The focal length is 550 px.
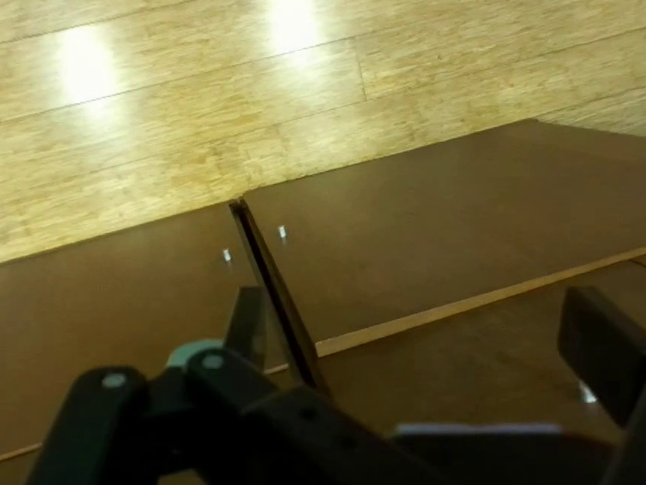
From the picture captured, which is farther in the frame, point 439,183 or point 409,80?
point 409,80

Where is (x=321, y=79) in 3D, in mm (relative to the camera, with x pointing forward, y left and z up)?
(1199, 5, 354)

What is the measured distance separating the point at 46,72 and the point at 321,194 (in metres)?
0.58

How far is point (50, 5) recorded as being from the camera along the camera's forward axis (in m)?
1.03

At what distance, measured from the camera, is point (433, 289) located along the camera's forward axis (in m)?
0.60

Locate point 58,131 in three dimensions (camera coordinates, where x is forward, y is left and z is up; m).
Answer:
(1.097, 0.531, 0.224)

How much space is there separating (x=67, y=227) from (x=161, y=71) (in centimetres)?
38.2

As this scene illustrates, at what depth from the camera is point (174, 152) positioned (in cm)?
116.4

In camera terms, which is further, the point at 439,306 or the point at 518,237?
the point at 518,237

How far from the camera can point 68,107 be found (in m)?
1.09

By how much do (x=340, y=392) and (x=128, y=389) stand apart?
1.289 feet

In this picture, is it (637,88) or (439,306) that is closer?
(439,306)

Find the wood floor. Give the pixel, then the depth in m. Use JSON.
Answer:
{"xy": [127, 107], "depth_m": 1.115}

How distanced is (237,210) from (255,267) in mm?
372

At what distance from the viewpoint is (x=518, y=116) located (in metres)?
1.35

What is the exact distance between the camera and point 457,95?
1.29m

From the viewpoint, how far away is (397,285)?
2.036ft

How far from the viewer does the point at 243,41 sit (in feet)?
3.72
